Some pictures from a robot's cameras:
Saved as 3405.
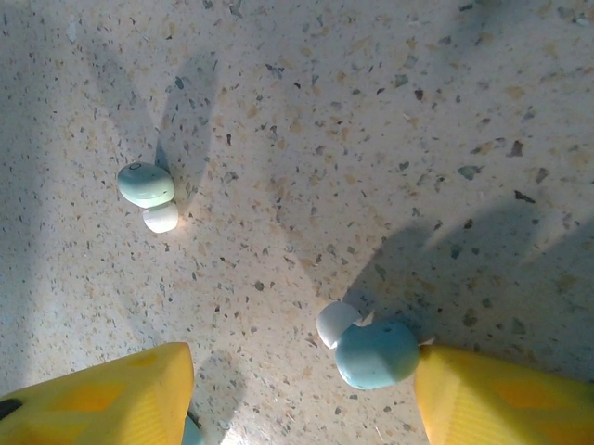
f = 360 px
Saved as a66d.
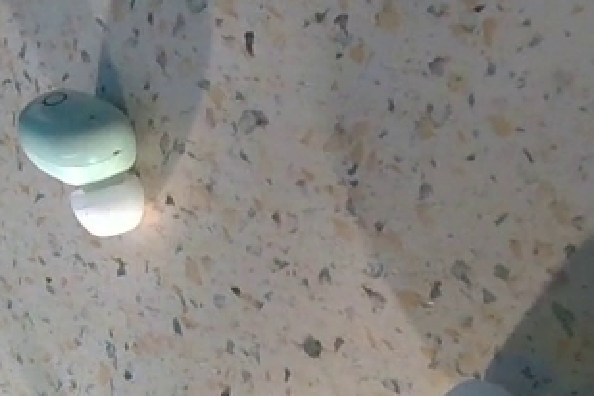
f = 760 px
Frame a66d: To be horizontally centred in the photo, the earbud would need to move right.
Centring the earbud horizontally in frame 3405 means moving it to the right.
